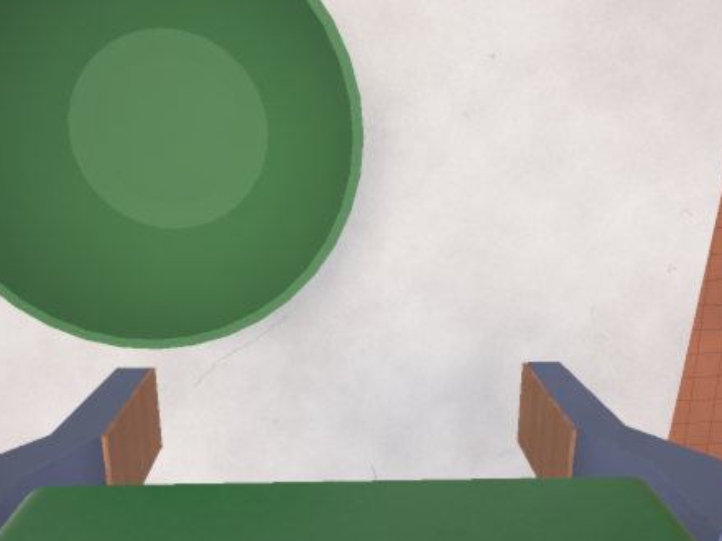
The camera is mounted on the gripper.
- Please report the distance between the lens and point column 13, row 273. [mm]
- 180 mm.
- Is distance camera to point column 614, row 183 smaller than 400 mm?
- Yes.
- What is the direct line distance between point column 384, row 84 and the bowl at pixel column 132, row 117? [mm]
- 84 mm.
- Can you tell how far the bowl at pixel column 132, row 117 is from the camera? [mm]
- 203 mm.
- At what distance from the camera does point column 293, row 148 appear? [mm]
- 202 mm.
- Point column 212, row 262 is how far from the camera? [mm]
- 207 mm.
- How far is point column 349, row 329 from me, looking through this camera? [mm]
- 233 mm.
